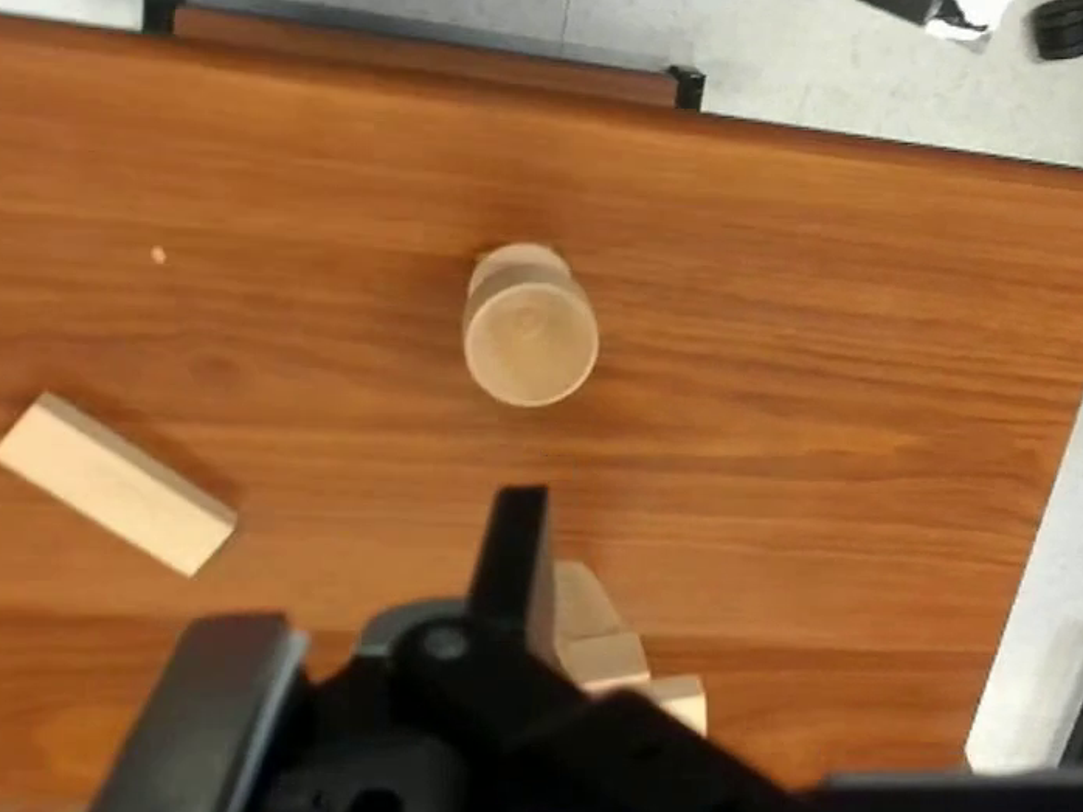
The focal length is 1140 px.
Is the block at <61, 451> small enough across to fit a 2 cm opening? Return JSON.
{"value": false}
